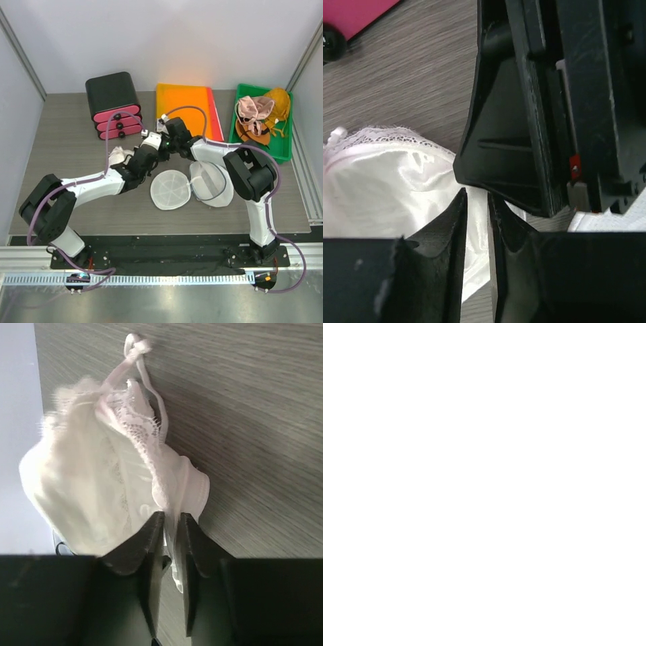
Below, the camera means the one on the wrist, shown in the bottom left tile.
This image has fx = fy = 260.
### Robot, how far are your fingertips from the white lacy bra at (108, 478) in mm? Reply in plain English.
The gap between the jaw tips and the white lacy bra at (108, 478) is about 65 mm.

